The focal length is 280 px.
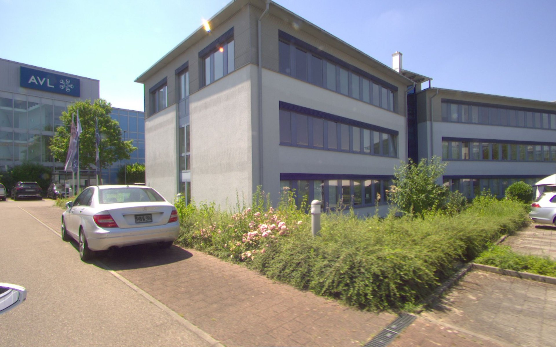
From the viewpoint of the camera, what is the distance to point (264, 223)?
21.3ft

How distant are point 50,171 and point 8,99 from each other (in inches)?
424

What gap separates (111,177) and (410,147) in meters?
37.5

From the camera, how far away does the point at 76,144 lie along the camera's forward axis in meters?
19.1

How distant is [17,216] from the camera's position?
41.4ft

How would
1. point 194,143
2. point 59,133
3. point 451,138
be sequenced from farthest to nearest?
point 59,133 > point 451,138 > point 194,143

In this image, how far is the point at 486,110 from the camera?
1036 inches

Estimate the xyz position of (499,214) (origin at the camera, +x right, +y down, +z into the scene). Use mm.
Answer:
(8338, 1311, 10724)

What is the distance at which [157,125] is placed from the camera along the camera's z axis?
65.8 ft

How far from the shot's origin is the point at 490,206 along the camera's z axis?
1152 centimetres

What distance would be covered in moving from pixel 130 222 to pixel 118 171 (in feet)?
130

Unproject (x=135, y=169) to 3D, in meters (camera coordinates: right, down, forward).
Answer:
(-18.75, -1.19, 37.40)

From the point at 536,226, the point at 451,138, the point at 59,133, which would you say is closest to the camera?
the point at 536,226

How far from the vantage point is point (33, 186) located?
2545 cm

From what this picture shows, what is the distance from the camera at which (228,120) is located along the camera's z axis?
13282 mm

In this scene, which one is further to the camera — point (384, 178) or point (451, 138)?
point (451, 138)

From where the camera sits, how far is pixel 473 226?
19.5 feet

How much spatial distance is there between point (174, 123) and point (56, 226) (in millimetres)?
9450

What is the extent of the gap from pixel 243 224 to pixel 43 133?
1566 inches

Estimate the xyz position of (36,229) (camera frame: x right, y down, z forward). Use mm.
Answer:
(-7901, 1584, 9286)

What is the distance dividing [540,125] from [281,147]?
1217 inches

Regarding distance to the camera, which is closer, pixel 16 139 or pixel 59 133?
pixel 16 139

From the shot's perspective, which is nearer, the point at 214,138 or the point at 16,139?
the point at 214,138
